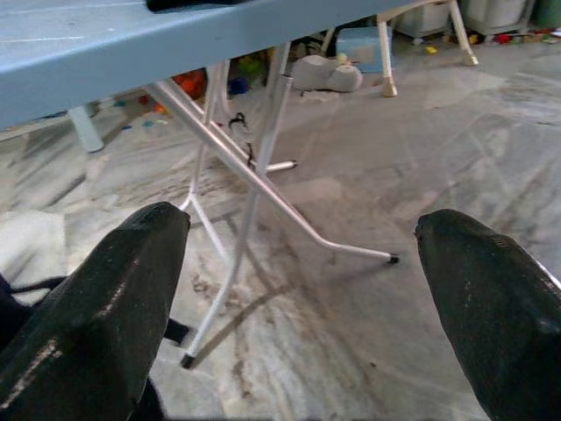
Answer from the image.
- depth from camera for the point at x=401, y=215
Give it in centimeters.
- 109.6 cm
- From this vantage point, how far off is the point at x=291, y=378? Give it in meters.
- 0.793 m
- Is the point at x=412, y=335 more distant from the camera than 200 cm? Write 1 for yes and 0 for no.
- 0
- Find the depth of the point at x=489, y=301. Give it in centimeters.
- 6.9 cm
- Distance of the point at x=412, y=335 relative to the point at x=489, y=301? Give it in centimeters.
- 84.7 cm
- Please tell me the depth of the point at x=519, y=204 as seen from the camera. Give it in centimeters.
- 106.0 cm
